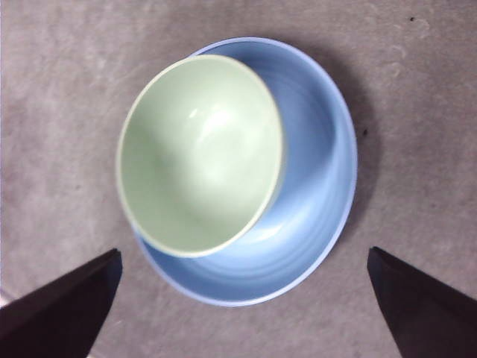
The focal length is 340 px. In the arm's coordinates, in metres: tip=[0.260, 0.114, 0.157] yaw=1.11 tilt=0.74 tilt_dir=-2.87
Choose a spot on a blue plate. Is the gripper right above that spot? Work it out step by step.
Blue plate: at (297, 233)
Going straight down, the gripper lands at: (330, 248)
Gap right in the image ≈ -0.030 m
Gap up in the image ≈ 0.009 m
Image right, in the arm's axes = (cos(yaw), sin(yaw)) = (cos(1.11), sin(1.11)) = (0.445, 0.896)
Image up, in the arm's axes = (-sin(yaw), cos(yaw)) = (-0.896, 0.445)
Move = gap right × image right + gap up × image up = -0.030 × (0.445, 0.896) + 0.009 × (-0.896, 0.445) = (-0.021, -0.023) m
New position = tip + move = (0.260, 0.114) + (-0.021, -0.023) = (0.239, 0.091) m
Length of the move = √((-0.021)² + (-0.023)²) = 0.031 m
Lined up (within 0.02 m)? 0.031 ≥ 0.02, so no
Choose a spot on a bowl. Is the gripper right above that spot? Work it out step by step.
Bowl: at (199, 162)
Going straight down, the gripper lands at: (330, 248)
Gap right in the image ≈ -0.116 m
Gap up in the image ≈ 0.069 m
Image right, in the arm's axes = (cos(yaw), sin(yaw)) = (cos(1.11), sin(1.11)) = (0.445, 0.896)
Image up, in the arm's axes = (-sin(yaw), cos(yaw)) = (-0.896, 0.445)
Move = gap right × image right + gap up × image up = -0.116 × (0.445, 0.896) + 0.069 × (-0.896, 0.445) = (-0.113, -0.073) m
New position = tip + move = (0.260, 0.114) + (-0.113, -0.073) = (0.147, 0.041) m
Length of the move = √((-0.113)² + (-0.073)²) = 0.135 m
Lined up (within 0.02 m)? 0.135 ≥ 0.02, so no
